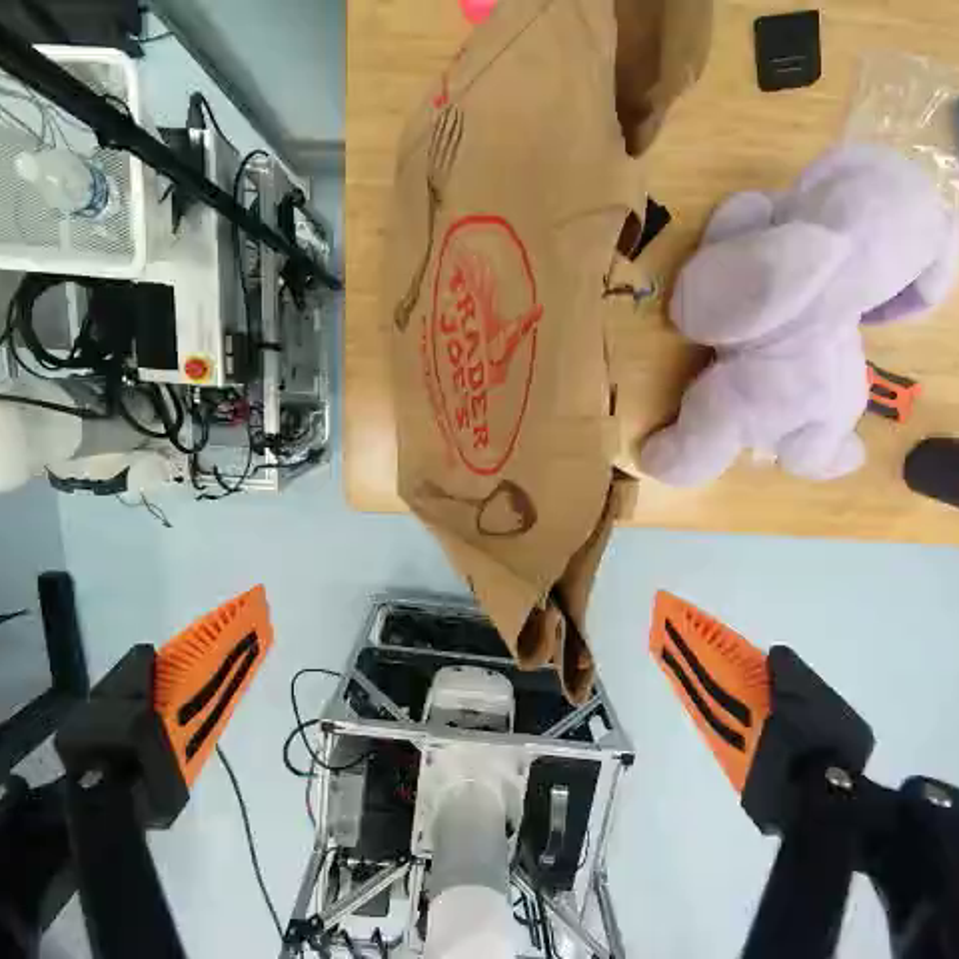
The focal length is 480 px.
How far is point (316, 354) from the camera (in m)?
1.120
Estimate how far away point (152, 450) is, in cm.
80.4
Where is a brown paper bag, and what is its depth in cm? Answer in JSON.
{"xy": [518, 178], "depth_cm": 27.4}
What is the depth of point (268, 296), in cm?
78.8
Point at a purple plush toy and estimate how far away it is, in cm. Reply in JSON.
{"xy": [844, 250], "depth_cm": 34.1}
